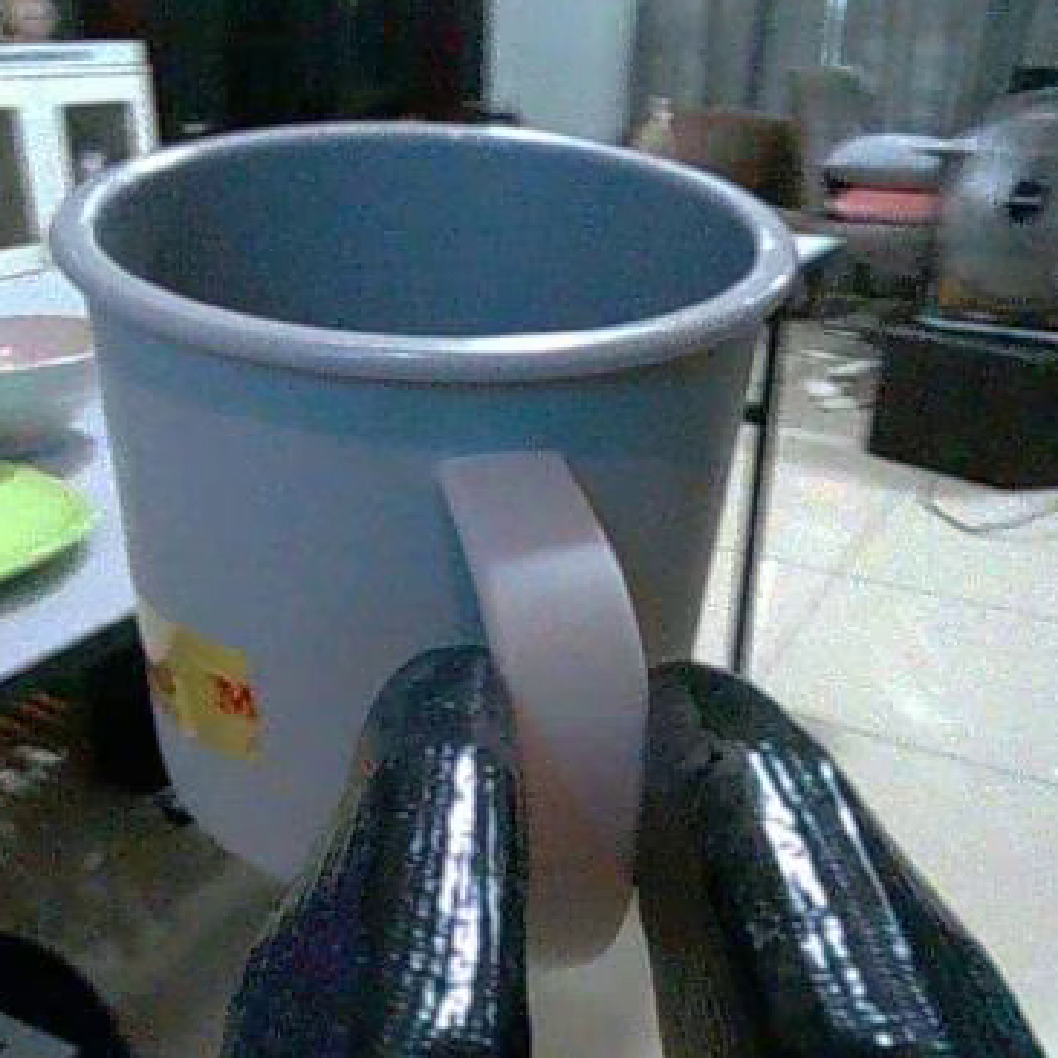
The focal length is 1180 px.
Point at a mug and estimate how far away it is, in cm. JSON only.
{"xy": [420, 481], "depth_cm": 10.9}
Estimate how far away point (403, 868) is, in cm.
6.6
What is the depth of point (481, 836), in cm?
7.0
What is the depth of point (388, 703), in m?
0.089
